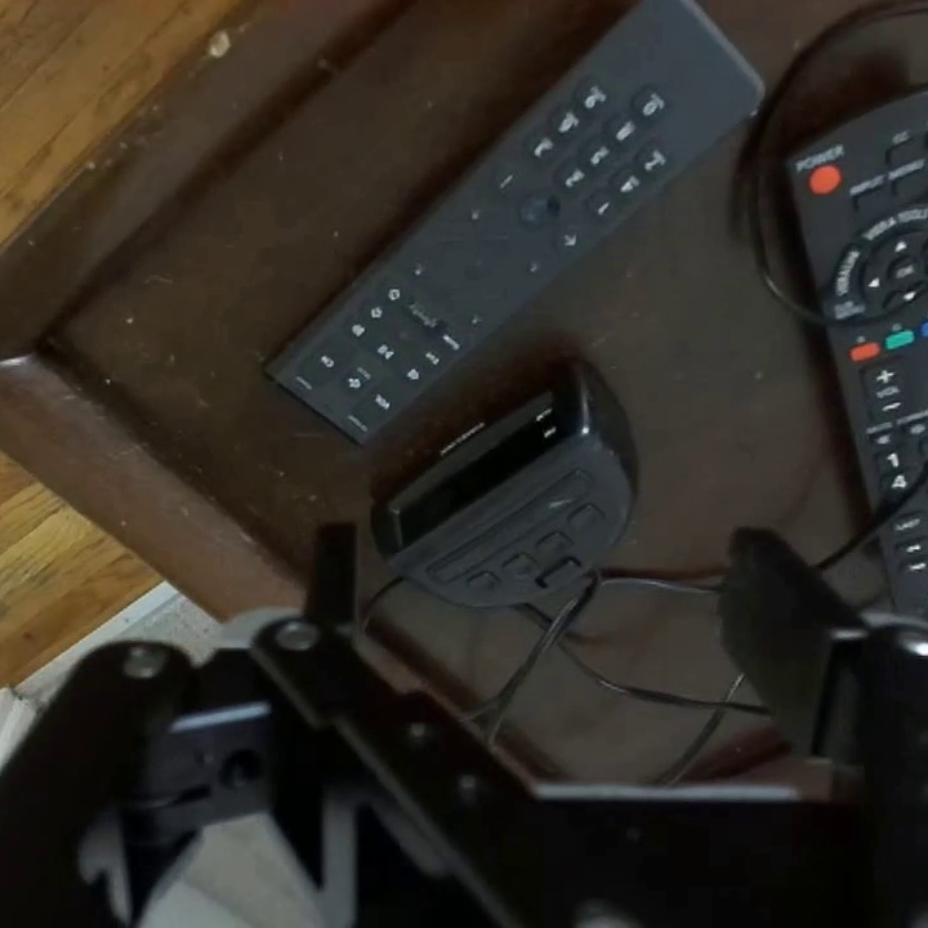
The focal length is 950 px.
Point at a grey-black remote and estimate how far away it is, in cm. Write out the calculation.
Position in the image: (500, 245)
Opposite edges: (468, 171), (557, 274)
Span in the image = √((557 − 468)² + (274 − 171)²) = 136 px
Actual span ≈ 4.4 cm
Distance = focal length × actual span / span in the image = 950 × 4.4 / 136 = 30.7 cm
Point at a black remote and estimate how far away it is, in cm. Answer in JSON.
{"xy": [924, 388], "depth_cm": 31.4}
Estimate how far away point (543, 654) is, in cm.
43.0
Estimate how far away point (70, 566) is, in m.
1.352
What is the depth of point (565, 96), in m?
0.266
